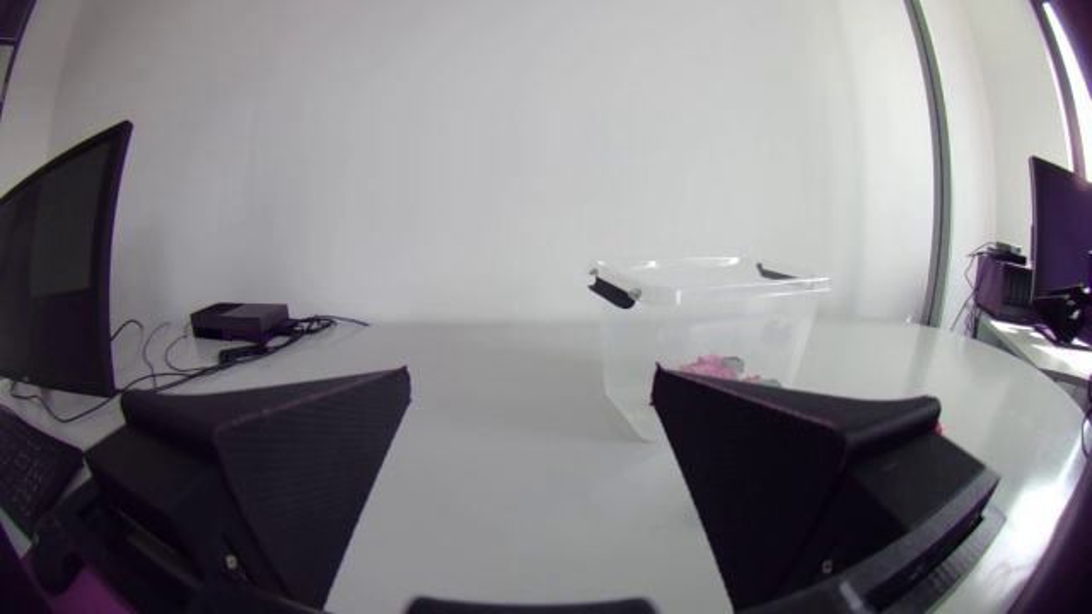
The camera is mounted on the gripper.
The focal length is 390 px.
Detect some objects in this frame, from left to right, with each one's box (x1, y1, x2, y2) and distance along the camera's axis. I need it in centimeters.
- black cable: [297, 316, 336, 334], 75.7 cm
- clear plastic storage box: [590, 258, 829, 440], 35.3 cm
- pink object: [681, 355, 741, 380], 37.1 cm

